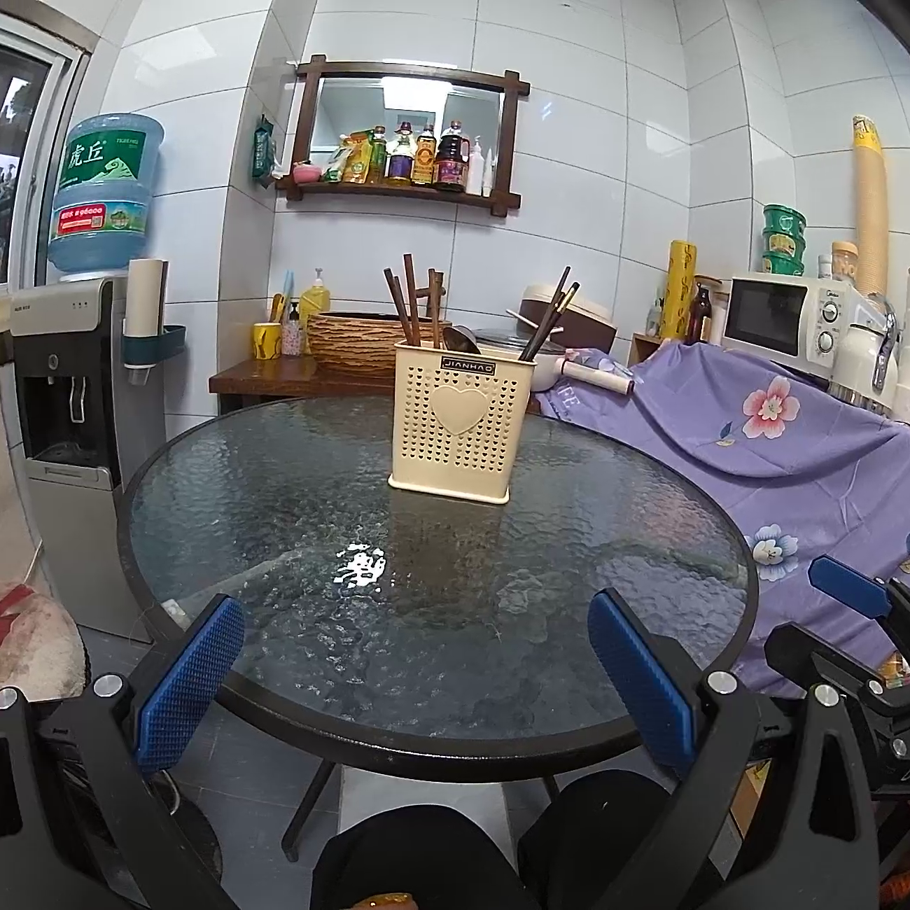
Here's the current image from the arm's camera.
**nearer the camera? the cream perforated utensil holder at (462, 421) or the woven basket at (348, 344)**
the cream perforated utensil holder

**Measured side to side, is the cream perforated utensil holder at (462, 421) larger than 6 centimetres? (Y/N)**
Y

